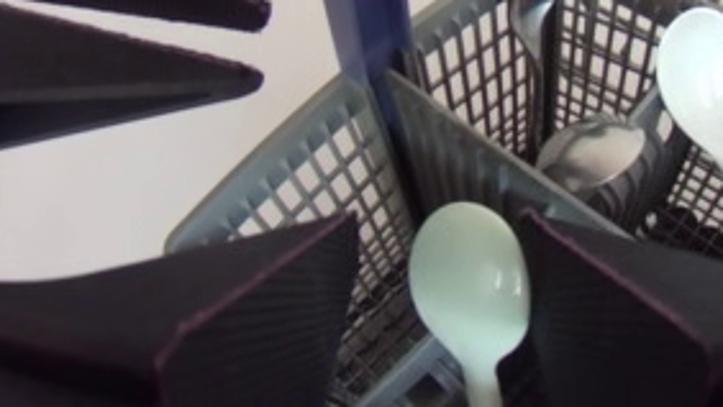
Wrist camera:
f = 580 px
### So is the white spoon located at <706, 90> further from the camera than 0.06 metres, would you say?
Yes

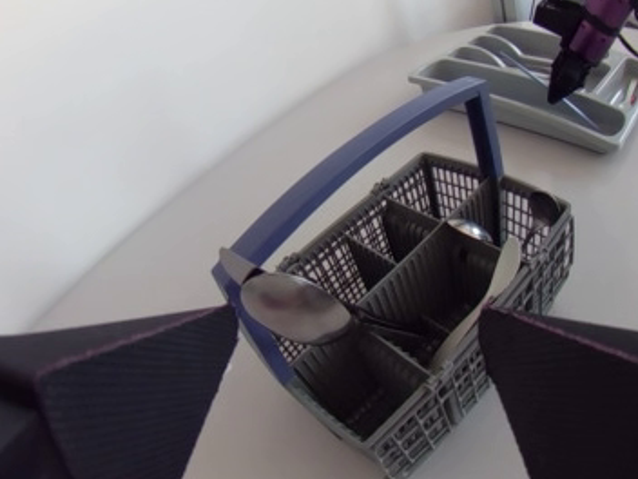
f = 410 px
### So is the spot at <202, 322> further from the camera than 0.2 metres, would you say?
No

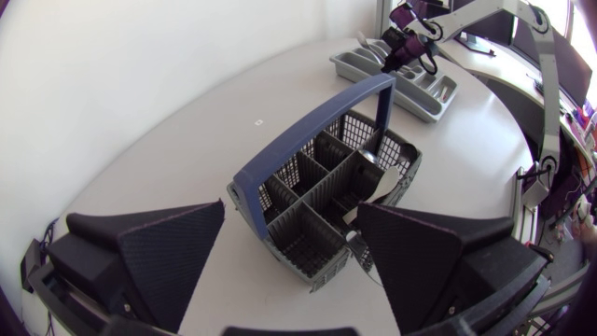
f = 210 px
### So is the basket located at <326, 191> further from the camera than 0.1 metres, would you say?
Yes

